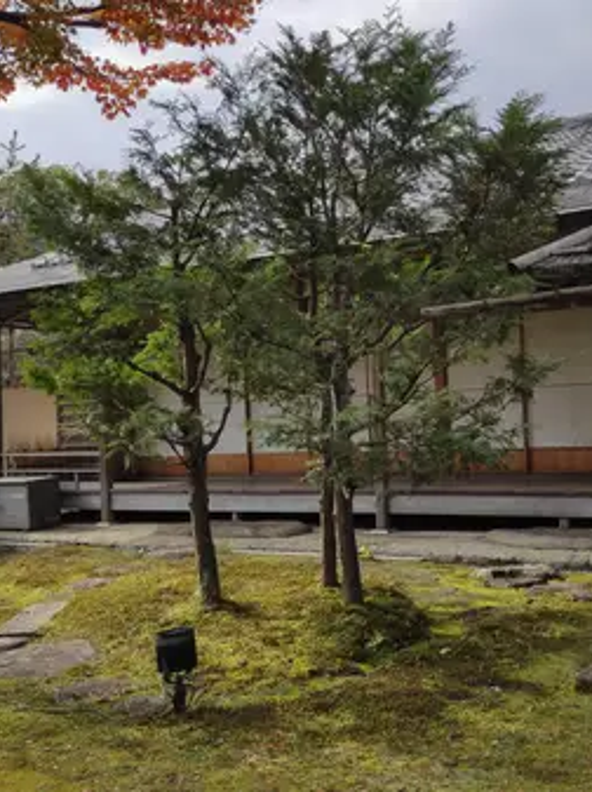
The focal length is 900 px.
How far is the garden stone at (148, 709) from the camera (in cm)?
473.2
